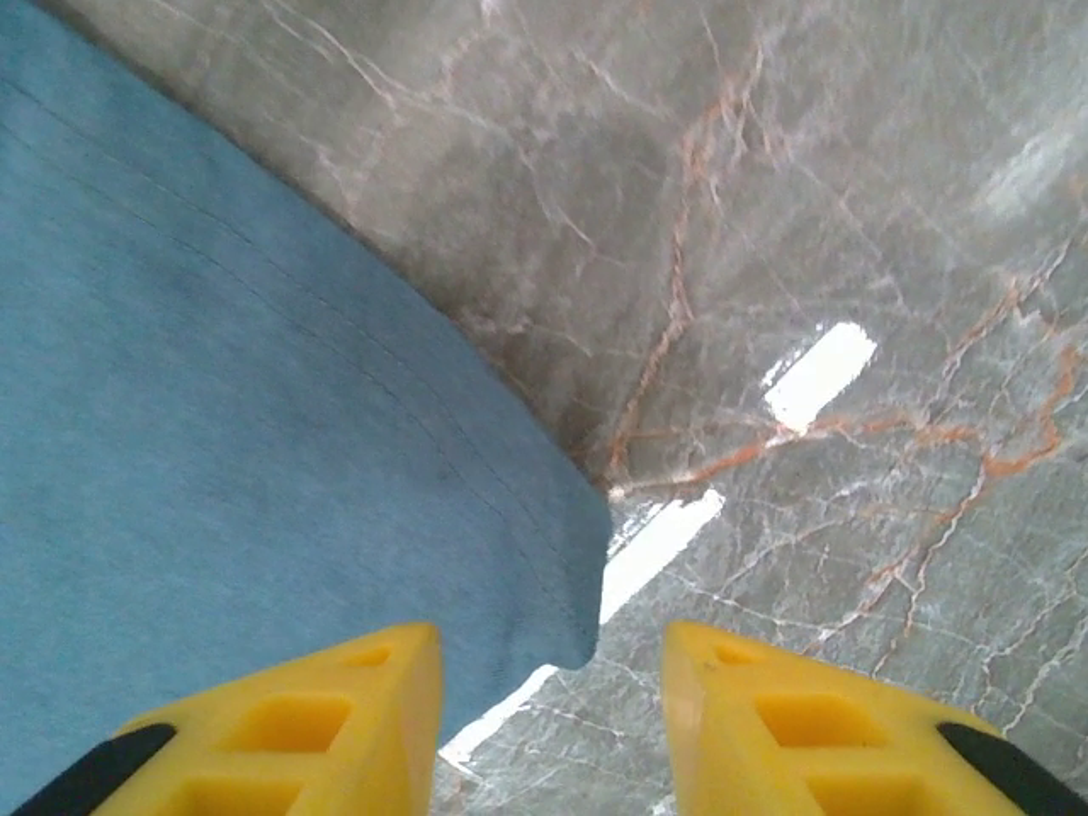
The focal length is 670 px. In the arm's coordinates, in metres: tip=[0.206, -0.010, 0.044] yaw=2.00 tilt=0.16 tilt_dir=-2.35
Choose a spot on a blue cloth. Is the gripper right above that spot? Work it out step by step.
Blue cloth: pixel (266, 463)
Going straight down, the gripper lands at: (563, 537)
Error right in the picture ≈ -0.055 m
Error up in the picture ≈ 0.014 m
Picture right, in the arm's axes = (cos(yaw), sin(yaw)) = (cos(2.00), sin(2.00)) = (-0.416, 0.909)
Picture up, in the arm's axes = (-sin(yaw), cos(yaw)) = (-0.909, -0.416)
Move = error right × picture right + error up × picture up = -0.055 × (-0.416, 0.909) + 0.014 × (-0.909, -0.416) = (0.010, -0.056) m
Target = tip + move = (0.206, -0.010) + (0.010, -0.056) = (0.216, -0.066) m
Distance to move = √(0.010² + (-0.056)²) = 0.057 m
Lined up (within 0.02 m)? 0.057 ≥ 0.02, so no
